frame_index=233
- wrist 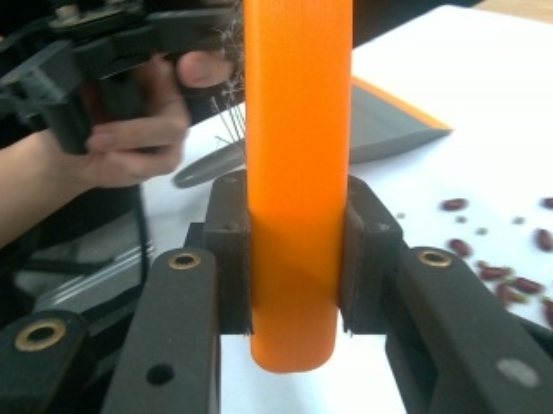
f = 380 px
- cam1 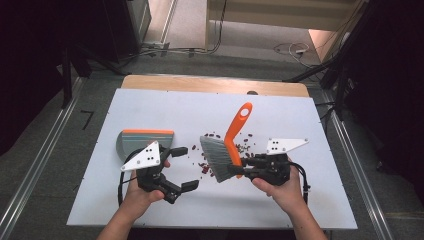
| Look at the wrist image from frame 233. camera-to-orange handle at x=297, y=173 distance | 3.2 in |
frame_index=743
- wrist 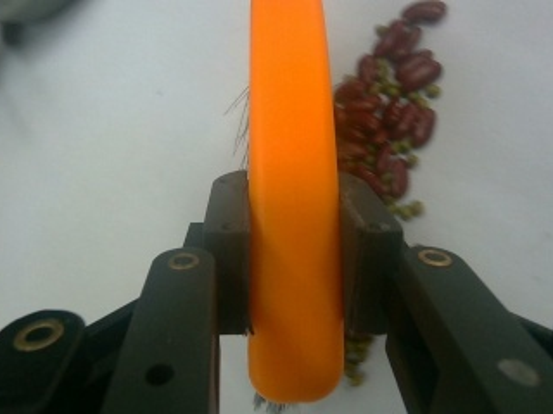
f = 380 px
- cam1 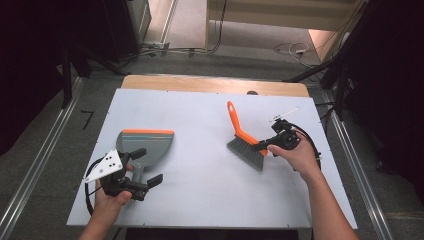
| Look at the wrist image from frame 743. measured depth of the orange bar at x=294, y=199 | 3.5 in |
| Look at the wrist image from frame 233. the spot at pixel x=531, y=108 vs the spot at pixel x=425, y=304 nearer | the spot at pixel x=425, y=304 |
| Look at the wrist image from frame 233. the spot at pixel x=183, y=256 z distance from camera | 2.9 in |
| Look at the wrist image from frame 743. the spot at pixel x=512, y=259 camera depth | 4.9 in |
